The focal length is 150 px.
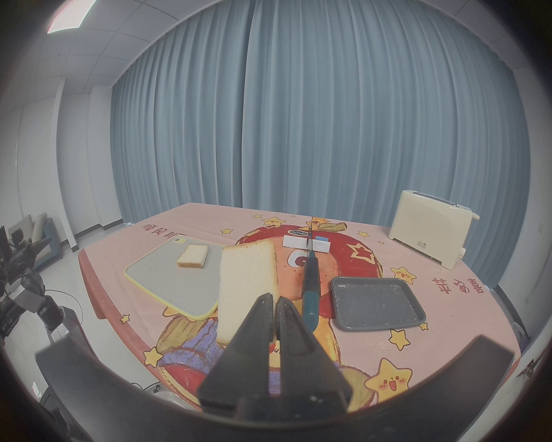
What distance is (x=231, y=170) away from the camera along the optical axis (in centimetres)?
109.9

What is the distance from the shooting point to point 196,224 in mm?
481

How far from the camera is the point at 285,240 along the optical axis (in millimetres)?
369

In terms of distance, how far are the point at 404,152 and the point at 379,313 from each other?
1071 millimetres

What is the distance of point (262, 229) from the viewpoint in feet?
1.51

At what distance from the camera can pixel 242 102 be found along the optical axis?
917 millimetres

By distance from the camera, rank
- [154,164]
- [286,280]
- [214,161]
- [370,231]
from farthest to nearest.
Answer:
1. [154,164]
2. [214,161]
3. [370,231]
4. [286,280]

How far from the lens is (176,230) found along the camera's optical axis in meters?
0.43

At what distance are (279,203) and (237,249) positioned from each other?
1.03 metres

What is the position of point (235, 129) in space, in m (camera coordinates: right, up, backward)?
(-0.298, 0.685, -0.983)

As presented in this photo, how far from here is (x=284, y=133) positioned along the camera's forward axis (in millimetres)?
944

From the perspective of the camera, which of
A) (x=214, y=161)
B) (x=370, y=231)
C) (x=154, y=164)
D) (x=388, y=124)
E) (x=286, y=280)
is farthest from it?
(x=154, y=164)

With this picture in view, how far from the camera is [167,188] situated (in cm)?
144.7

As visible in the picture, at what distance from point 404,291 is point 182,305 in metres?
0.38

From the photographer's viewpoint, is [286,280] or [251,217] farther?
[251,217]

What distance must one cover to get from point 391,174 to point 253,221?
92.9 cm

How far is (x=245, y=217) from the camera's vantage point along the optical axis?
1.817ft

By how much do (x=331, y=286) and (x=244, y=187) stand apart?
3.327 ft

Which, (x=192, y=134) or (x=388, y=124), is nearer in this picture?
(x=388, y=124)

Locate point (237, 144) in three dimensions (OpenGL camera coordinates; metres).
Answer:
(-0.286, 0.580, -1.028)

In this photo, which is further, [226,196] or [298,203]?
[226,196]

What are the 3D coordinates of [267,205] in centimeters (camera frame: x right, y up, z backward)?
(-6.4, 12.6, -114.5)

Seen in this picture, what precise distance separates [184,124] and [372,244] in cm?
164.1
